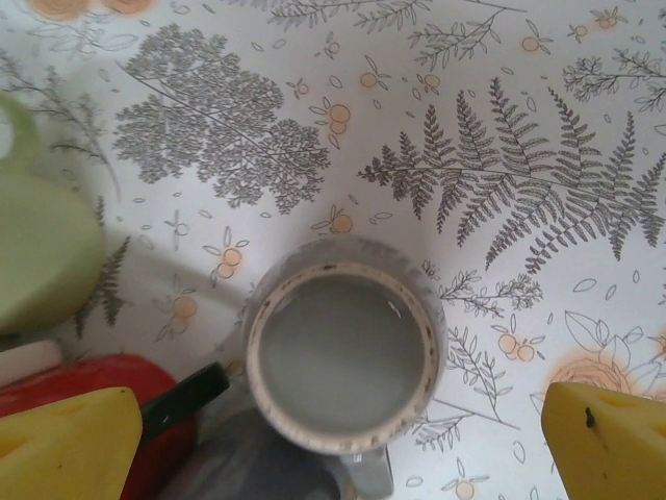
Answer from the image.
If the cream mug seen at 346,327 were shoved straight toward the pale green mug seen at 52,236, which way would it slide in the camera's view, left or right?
Left.

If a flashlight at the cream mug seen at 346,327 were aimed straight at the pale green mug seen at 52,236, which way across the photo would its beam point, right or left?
Left.

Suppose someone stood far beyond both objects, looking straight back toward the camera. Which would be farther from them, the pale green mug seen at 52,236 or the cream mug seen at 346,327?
The cream mug.

